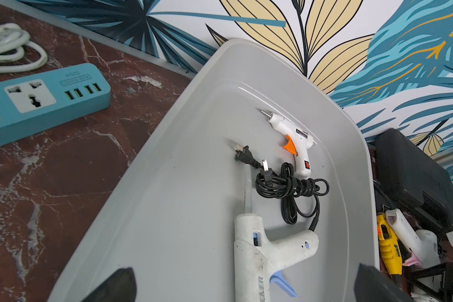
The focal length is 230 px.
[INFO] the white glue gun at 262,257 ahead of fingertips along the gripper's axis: 14 cm
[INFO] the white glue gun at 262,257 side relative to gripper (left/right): Right
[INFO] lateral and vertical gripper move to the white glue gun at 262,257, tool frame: Right: 2 cm and down: 16 cm
